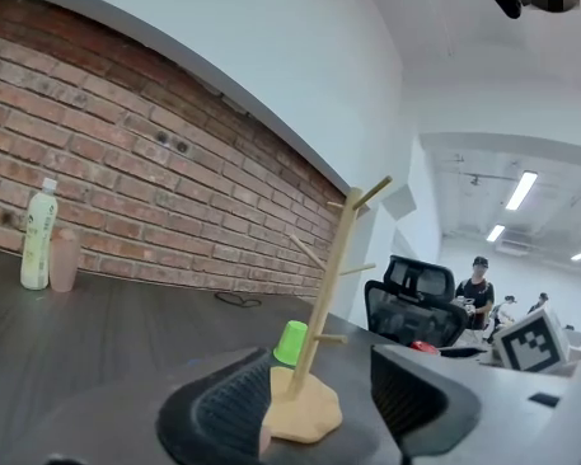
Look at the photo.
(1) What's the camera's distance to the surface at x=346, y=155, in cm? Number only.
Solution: 95.4
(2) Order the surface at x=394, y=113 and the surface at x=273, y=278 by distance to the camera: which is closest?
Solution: surface at x=273, y=278
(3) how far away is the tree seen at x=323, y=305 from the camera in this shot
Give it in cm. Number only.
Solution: 24.3
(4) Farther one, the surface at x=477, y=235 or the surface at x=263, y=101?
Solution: surface at x=477, y=235
